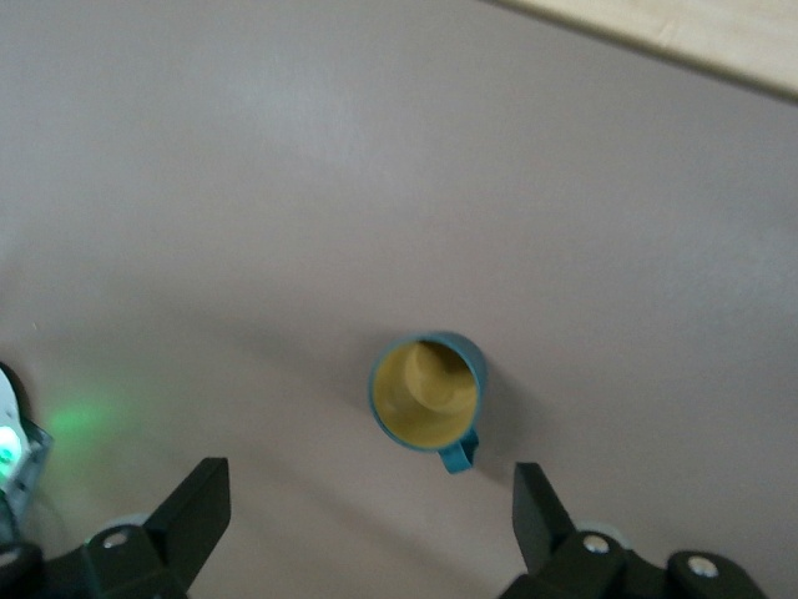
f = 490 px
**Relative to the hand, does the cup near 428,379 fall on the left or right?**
To bring the tool in line with the cup near 428,379, nudge it right.

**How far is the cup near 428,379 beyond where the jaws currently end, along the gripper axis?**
For the fingertips to be even with the cup near 428,379, the arm must advance 273 millimetres.

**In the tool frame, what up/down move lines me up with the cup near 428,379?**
For the arm to point straight at the cup near 428,379, its up/down shift in gripper coordinates is 30 millimetres down.

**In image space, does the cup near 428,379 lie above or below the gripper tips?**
The cup near 428,379 appears above the gripper tips in the camera image.

